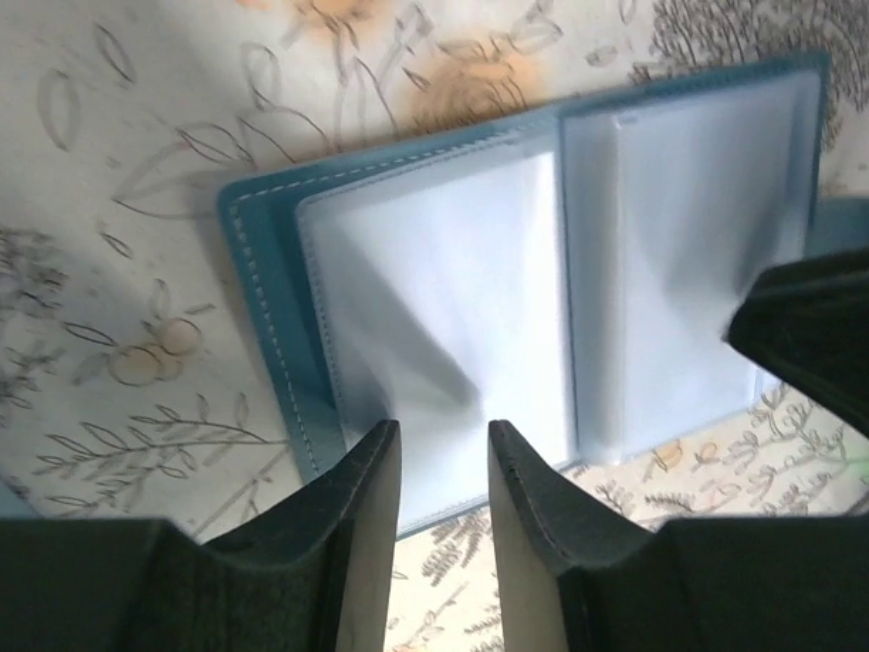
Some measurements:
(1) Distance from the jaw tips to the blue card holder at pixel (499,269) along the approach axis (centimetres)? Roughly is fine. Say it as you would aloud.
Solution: Three centimetres.
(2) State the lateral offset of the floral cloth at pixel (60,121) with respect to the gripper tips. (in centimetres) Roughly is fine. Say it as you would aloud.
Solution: Left: seven centimetres.
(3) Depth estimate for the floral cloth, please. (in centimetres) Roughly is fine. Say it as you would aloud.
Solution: Ten centimetres.
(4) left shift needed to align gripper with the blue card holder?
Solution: No.
